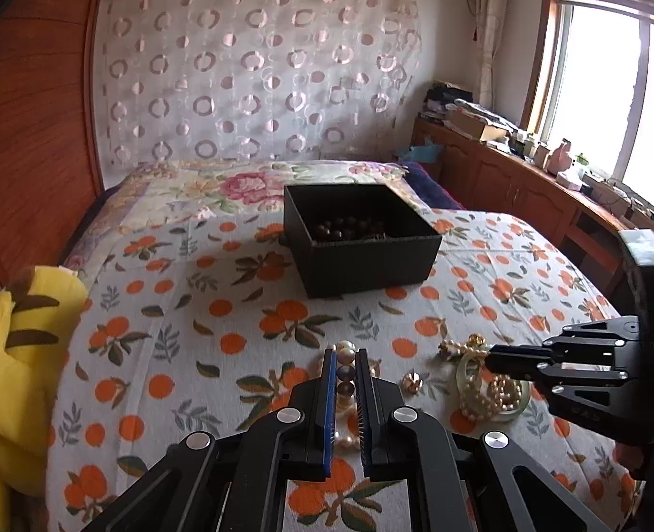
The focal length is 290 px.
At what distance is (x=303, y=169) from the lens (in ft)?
4.26

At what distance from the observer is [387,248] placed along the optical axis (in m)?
0.25

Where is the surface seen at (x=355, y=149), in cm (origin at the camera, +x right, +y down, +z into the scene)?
(20.9, -90.6, 214.9)

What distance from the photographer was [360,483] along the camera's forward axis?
0.14 m

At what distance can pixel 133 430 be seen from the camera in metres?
0.14

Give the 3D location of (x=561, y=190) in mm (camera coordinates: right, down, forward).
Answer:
(1111, -388, 1043)

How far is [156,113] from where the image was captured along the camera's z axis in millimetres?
1578

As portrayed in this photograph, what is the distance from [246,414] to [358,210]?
264 millimetres

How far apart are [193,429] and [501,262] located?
39.2cm

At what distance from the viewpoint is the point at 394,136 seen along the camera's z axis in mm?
2145

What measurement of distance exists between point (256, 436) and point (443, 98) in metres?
2.38

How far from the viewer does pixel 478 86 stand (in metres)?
1.69

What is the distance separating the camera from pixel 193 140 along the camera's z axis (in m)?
1.79

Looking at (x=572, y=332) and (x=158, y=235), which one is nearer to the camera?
(x=572, y=332)

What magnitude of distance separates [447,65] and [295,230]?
246.7 centimetres

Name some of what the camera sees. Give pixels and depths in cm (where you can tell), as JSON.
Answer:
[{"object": "open black box", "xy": [361, 242], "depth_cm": 23.7}, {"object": "bright window", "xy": [633, 104]}, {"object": "cluttered wooden cabinet", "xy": [514, 185], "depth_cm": 133.8}, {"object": "yellow plush toy", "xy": [18, 366]}]

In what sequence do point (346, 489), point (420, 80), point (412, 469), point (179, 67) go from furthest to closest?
point (420, 80), point (179, 67), point (346, 489), point (412, 469)

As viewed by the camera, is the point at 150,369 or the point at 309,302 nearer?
the point at 150,369
